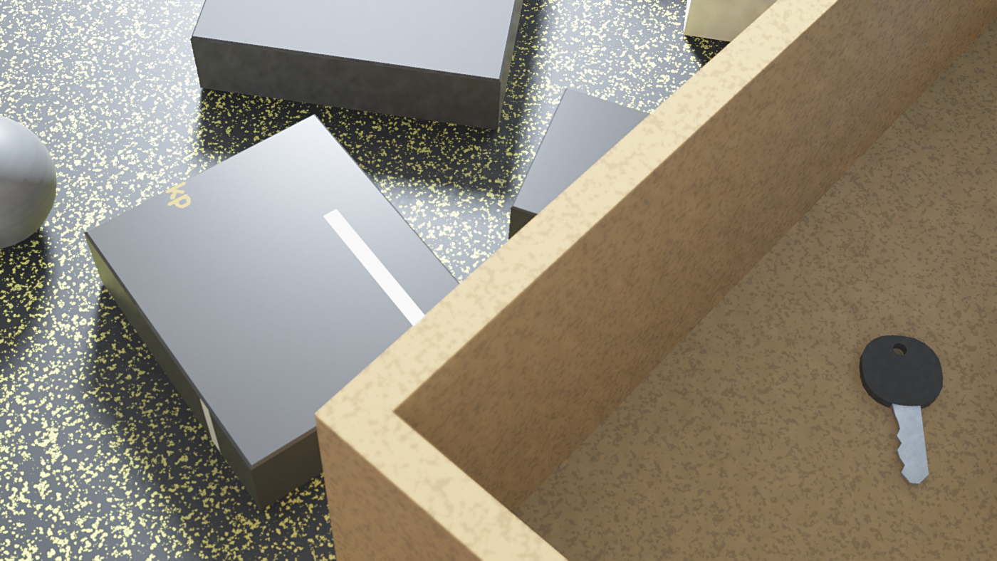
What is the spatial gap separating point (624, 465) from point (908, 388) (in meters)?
0.086

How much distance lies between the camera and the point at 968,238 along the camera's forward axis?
42.2 centimetres

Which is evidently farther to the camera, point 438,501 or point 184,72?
point 184,72

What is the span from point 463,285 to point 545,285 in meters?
0.018

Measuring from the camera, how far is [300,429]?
35.0cm

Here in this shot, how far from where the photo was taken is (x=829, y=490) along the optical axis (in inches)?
14.65

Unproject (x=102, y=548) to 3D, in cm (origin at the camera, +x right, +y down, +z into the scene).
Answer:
(-10.4, 7.1, 35.7)

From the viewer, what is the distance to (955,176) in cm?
43.6

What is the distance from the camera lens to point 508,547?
23.5 centimetres

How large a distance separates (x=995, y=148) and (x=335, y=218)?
0.714 ft

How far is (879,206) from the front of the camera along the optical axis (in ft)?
1.402

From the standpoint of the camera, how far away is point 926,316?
405 mm

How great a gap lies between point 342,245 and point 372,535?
127 mm

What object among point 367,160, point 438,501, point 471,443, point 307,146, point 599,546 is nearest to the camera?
point 438,501

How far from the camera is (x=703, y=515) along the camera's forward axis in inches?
14.43

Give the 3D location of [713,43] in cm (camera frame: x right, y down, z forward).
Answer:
(7.4, -8.2, 46.7)

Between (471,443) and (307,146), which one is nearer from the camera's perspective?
(471,443)

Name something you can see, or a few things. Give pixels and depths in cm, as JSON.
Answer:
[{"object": "key", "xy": [904, 394], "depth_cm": 38.7}]
